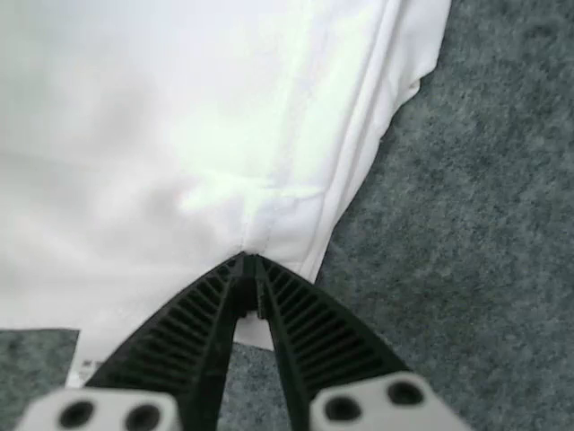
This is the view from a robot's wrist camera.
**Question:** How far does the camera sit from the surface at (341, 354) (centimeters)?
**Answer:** 9.0 centimeters

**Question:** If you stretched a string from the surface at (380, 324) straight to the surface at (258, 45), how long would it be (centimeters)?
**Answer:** 9.9 centimeters

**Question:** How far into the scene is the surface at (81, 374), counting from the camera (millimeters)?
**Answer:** 131 millimeters

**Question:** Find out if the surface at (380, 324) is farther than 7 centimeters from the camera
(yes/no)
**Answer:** Yes

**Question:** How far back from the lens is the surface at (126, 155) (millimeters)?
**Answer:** 117 millimeters

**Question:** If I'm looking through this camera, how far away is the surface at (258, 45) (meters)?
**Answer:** 0.112 meters

